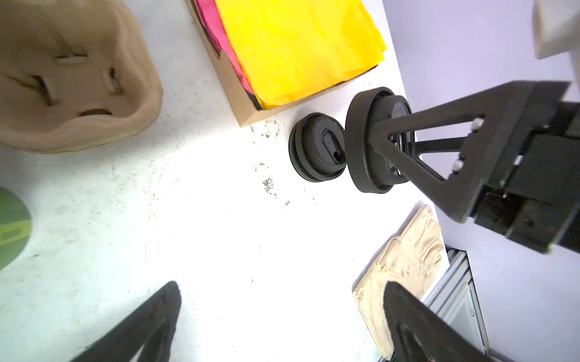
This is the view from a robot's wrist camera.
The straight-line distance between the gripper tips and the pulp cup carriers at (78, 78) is 22.1 cm.
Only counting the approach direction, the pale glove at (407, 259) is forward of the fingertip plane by 20.6 cm.
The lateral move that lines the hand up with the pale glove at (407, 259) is 22.9 cm right.
